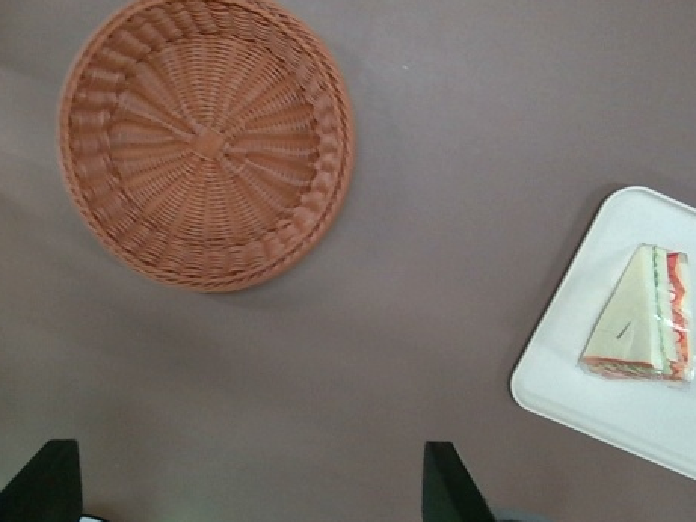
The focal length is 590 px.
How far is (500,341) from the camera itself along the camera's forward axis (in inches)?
25.82

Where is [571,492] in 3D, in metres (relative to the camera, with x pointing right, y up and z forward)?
(0.255, -0.266, 0.690)

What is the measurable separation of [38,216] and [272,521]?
0.450 m

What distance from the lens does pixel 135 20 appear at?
54.3 cm

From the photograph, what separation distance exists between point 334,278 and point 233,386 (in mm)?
174

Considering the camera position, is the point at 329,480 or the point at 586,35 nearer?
the point at 586,35

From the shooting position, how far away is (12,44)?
59.0 cm

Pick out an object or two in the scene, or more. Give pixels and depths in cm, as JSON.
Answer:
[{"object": "tray", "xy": [598, 376], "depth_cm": 66.2}]

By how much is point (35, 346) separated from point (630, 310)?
65.4 cm

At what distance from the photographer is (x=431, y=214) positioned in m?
0.628

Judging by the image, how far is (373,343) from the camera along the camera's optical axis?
2.150ft

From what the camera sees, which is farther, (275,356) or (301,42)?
(275,356)

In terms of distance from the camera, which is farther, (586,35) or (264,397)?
(264,397)

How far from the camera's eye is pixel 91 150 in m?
0.583

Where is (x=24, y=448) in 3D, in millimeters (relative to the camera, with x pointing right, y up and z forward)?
(-395, -230, 682)

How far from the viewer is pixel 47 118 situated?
23.80 inches

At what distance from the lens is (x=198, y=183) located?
607 mm

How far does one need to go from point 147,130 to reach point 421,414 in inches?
17.07
